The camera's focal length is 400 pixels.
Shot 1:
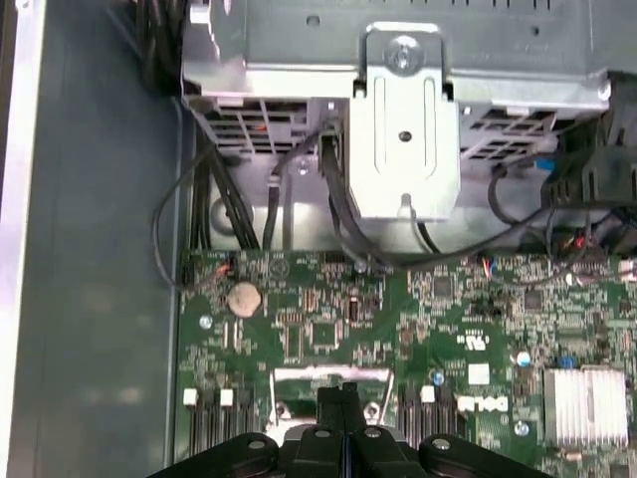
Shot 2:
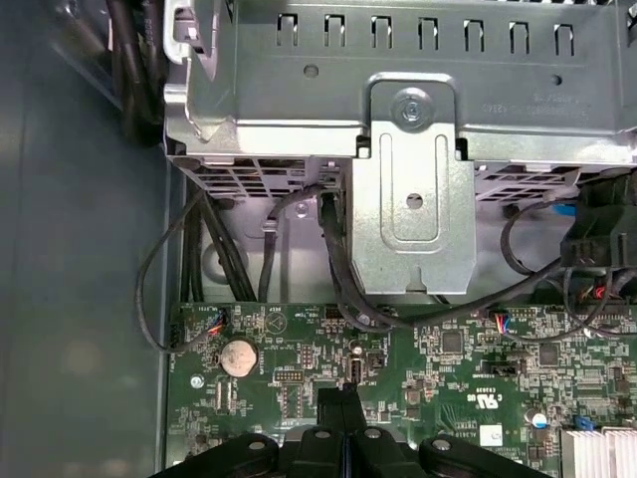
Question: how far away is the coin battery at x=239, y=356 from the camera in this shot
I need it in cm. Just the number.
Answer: 21.9

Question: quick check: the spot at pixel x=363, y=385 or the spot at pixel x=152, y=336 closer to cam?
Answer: spot at pixel x=152, y=336

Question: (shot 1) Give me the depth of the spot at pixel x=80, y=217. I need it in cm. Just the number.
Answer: 14.1

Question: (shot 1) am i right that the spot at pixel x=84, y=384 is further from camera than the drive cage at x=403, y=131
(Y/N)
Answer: N.

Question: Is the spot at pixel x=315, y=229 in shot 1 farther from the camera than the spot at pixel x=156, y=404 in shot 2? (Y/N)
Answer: Y.

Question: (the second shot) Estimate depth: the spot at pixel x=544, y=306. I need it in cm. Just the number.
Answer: 23.4

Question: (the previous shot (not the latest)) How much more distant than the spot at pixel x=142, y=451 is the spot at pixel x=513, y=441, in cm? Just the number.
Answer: 4.5

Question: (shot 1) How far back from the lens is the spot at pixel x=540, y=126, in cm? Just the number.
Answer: 20.0

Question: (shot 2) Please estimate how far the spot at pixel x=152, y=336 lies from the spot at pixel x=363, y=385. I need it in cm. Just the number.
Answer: 11.8

